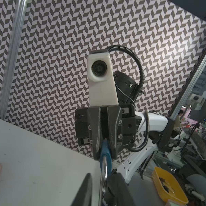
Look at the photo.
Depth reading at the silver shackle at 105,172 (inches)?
Looking through the camera, the silver shackle at 105,172 is about 3.8 inches away.
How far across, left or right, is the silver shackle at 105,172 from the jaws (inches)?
Measured left/right from the fingertips, the silver shackle at 105,172 sits 0.1 inches right.
